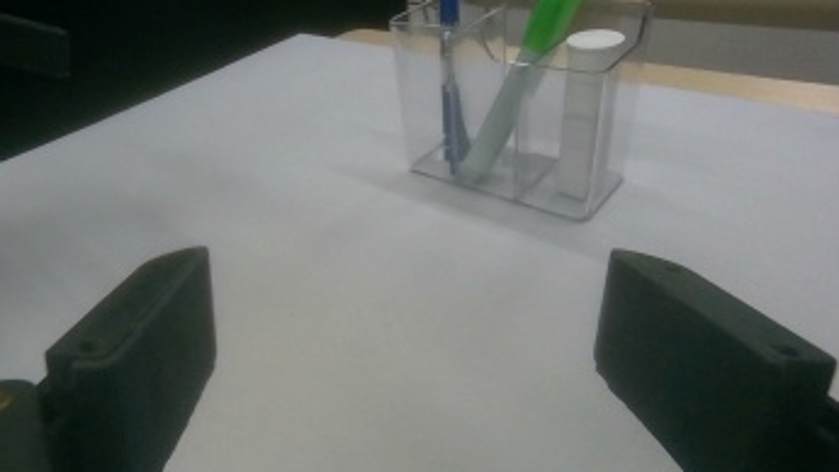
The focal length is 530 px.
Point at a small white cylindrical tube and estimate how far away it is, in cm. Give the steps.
Position in the image: (592, 45)
Opposite edges: (573, 196), (597, 30)
Span in pixels = sqrt((597 - 573)**2 + (196 - 30)**2) = 168 px
Physical span ~ 8.5 cm
Distance from the camera = focal length * physical span / span in pixels = 530 * 8.5 / 168 = 26.8 cm
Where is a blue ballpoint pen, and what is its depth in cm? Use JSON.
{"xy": [455, 137], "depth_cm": 32.0}
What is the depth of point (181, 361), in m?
0.077
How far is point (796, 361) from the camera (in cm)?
6.1
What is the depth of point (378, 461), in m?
0.200
